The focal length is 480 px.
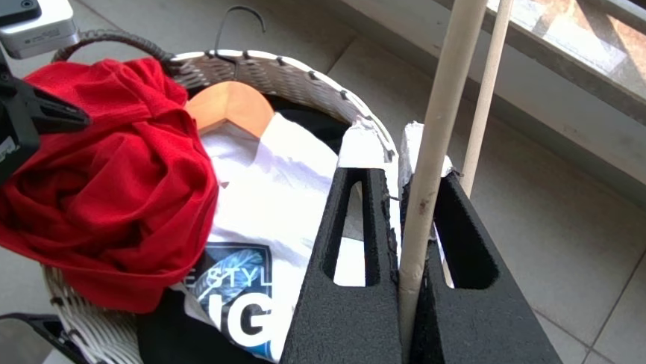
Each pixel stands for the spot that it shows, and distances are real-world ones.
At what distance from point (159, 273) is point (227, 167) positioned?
0.125 metres

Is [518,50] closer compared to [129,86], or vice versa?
[129,86]

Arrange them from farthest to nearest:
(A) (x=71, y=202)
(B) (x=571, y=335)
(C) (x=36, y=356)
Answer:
(B) (x=571, y=335)
(C) (x=36, y=356)
(A) (x=71, y=202)

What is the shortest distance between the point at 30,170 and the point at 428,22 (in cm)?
52.7

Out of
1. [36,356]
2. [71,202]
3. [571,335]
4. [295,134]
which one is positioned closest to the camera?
[71,202]

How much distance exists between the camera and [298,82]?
20.40 inches

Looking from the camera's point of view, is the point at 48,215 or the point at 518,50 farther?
the point at 518,50

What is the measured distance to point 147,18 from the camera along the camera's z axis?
0.919 meters

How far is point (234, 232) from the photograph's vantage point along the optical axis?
0.452 metres

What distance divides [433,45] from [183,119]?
0.446 m

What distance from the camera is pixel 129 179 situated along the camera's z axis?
1.310 feet

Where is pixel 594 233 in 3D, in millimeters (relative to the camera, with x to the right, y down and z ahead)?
(432, 82, 750)

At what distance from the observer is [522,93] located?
0.686 m

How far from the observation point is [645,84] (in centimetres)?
52.0

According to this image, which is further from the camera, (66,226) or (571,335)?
(571,335)

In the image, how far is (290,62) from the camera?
0.493m

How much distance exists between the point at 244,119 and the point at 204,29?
49.0cm

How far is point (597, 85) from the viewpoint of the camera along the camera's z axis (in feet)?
1.783

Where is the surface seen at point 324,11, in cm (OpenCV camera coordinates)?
(0.4, -31.3, 87.8)

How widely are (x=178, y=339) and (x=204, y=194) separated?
0.150 meters

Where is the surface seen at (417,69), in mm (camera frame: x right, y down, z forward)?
(168, -198, 838)

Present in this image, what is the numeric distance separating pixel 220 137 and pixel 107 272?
0.166m

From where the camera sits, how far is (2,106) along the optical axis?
0.321 meters
